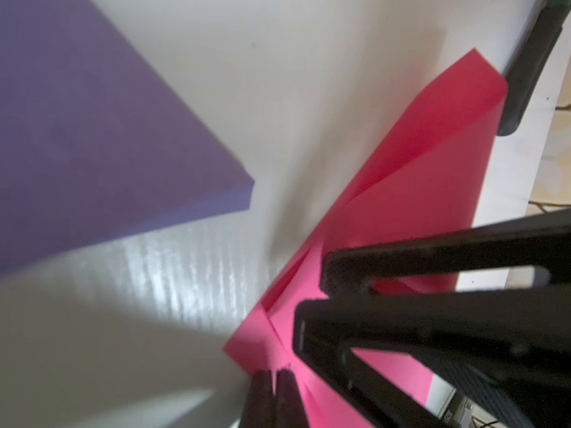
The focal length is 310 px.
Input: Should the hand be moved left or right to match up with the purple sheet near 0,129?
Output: Left, no doubt.
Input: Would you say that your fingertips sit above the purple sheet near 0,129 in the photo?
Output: No.
